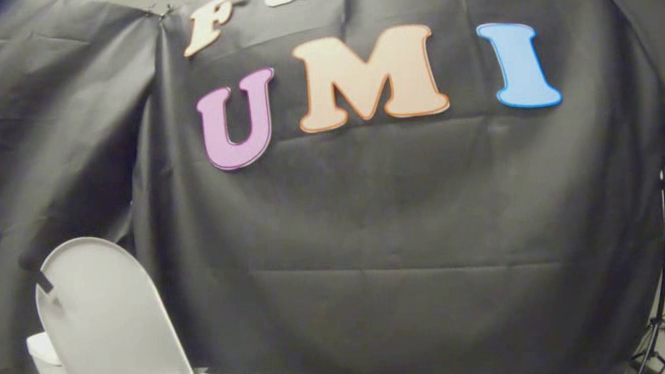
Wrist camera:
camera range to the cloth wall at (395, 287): 0.70 meters
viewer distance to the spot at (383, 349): 0.69 meters
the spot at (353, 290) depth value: 0.73 meters
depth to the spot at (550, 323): 0.57 meters
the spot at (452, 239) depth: 0.67 meters
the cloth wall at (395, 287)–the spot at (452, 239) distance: 0.19 meters
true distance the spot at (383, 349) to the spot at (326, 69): 0.85 meters
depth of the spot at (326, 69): 0.84 meters
